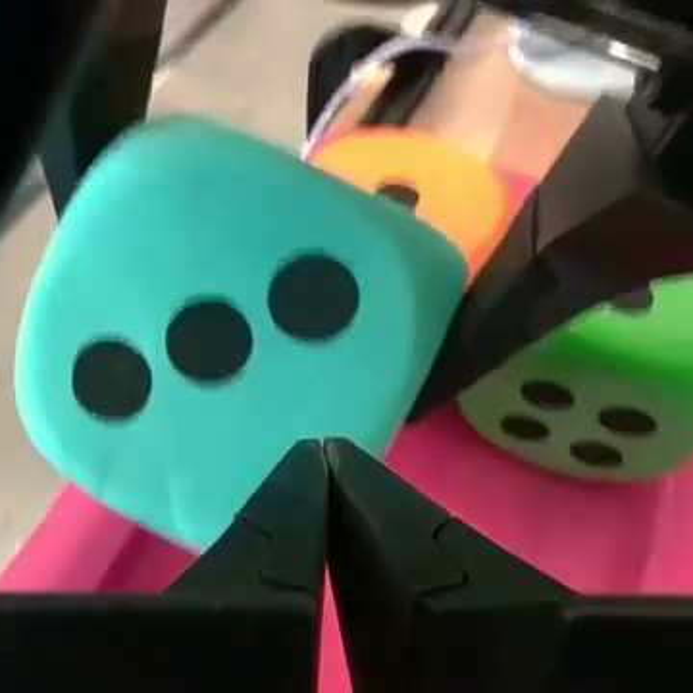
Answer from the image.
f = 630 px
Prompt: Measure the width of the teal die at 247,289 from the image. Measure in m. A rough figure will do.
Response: 0.08

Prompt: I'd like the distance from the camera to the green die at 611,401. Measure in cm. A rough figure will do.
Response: 20

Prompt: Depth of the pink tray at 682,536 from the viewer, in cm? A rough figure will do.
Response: 22

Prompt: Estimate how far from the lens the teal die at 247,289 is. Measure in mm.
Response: 115

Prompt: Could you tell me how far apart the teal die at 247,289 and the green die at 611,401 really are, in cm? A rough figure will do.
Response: 14

